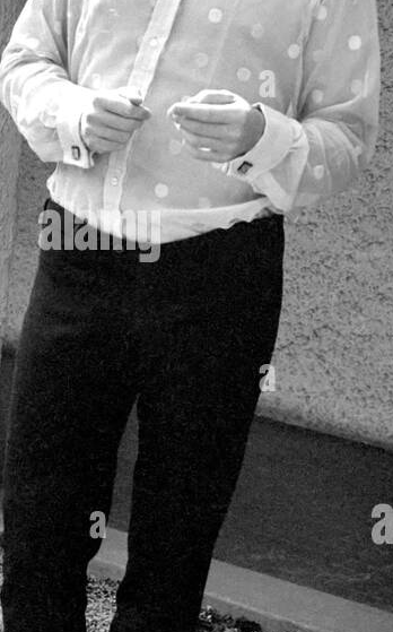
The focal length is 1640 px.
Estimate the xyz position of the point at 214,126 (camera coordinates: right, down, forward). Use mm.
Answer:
(25, -268, 2319)

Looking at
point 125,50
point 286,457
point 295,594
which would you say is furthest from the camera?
point 286,457

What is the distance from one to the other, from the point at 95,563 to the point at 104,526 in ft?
5.54

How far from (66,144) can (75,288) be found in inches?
8.9

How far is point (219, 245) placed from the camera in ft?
8.28

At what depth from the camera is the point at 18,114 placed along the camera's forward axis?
8.59 feet

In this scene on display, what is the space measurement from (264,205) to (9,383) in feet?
8.47

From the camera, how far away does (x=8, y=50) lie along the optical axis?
2.77 metres

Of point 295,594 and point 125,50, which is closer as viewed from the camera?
point 125,50

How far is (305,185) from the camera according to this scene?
98.8 inches

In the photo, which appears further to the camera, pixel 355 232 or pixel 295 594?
pixel 355 232

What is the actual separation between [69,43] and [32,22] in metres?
0.07

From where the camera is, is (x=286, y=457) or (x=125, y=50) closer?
(x=125, y=50)

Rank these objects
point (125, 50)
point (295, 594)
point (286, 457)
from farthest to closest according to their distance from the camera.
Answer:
point (286, 457)
point (295, 594)
point (125, 50)

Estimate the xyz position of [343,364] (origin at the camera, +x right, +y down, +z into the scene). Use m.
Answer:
(0.49, 0.16, 5.53)

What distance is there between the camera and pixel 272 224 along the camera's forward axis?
8.55 ft

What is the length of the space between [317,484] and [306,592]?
3.03ft

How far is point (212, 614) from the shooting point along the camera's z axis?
13.4 ft

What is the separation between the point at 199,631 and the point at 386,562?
2.26 ft

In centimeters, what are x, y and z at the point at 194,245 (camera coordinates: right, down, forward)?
(0, -11, 252)

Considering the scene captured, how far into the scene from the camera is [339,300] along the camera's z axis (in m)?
5.53

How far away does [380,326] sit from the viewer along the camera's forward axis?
545 centimetres

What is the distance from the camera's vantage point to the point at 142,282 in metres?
2.51
